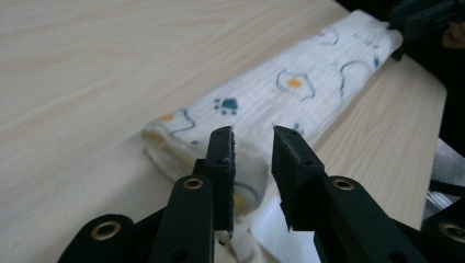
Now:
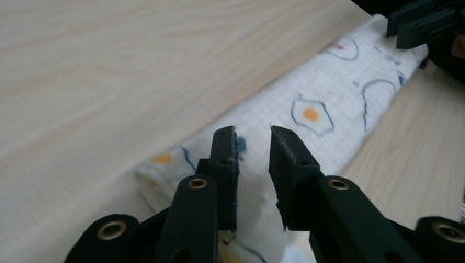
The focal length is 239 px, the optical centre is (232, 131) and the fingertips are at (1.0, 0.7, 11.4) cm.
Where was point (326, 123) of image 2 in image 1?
[307, 91]
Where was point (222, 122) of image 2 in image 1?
[216, 91]
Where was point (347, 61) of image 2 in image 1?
[327, 45]
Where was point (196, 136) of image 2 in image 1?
[195, 102]
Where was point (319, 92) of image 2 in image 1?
[302, 67]
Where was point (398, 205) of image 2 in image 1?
[373, 175]
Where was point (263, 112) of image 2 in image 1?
[252, 81]
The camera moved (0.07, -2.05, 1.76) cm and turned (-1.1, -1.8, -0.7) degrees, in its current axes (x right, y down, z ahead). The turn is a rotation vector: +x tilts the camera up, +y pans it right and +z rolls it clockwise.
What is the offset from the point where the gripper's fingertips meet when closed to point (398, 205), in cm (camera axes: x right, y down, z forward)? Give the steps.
Match in image 1: (373, 175)
Lens distortion: small
With the camera's turn undone = (373, 175) rotated by (1.1, 1.8, 0.7) degrees = (382, 173)
Disparity in y = 173 - 205 = -32 px
Pixels from centre = 173 - 131 = 42 px
Depth = (focal length · move down - pixels from centre · move ahead) / disparity = (239 · (-2.05) - 42 · 1.76) / (-32) = (-489.95 - 73.92) / (-32) = -563.87 / (-32) = 17.6 cm
Right of the camera ≈ 12.4 cm
Down from the camera ≈ 5.5 cm
Offset = (right, down, depth) - fingertips = (12.4, 5.5, 17.6) - (1.0, 0.7, 11.4) = (11.4, 4.8, 6.2) cm
If I closed now, would that point be between the fingertips? no
